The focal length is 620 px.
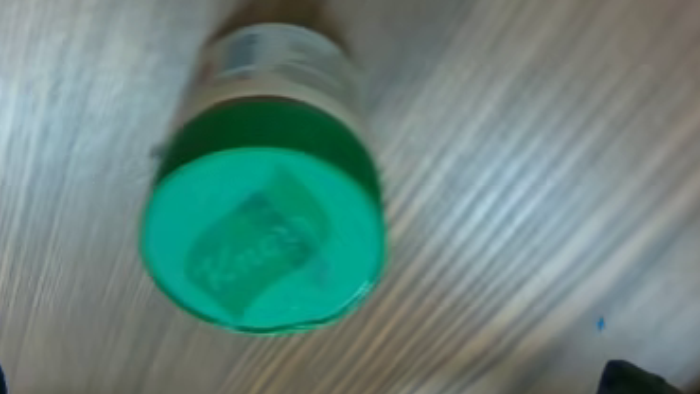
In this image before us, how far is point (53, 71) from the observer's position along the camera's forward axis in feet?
0.712

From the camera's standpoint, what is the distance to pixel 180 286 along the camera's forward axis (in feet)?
0.547

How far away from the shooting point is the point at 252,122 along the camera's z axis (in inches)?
6.00

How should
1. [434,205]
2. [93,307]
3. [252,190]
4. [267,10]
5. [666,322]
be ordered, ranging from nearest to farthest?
[252,190]
[267,10]
[434,205]
[93,307]
[666,322]

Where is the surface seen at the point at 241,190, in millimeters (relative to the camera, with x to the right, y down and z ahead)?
(-27, -2, 151)

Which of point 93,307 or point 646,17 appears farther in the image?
point 93,307

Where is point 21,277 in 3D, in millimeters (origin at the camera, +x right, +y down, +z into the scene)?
(-153, 38, 276)

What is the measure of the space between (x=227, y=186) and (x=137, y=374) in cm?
21.1

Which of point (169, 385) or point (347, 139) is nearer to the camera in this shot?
point (347, 139)

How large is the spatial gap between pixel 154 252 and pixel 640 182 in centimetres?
19.9

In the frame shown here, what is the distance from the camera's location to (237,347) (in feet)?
1.018

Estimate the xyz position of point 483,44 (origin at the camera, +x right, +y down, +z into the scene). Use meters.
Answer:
(0.047, -0.055, 0.220)

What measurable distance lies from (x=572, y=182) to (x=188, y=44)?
0.533 feet

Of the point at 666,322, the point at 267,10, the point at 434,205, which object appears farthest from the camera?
the point at 666,322

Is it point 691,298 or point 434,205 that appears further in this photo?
point 691,298

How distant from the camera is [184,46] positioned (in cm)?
21.4

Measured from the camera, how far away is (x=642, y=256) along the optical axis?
0.285 m

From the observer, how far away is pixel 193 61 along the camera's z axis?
218 mm

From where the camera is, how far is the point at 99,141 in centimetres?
23.6

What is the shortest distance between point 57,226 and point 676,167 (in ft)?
0.852

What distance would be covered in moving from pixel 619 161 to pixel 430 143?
0.253 feet

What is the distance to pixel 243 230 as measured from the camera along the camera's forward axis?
0.517 ft

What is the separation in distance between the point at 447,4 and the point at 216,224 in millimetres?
113
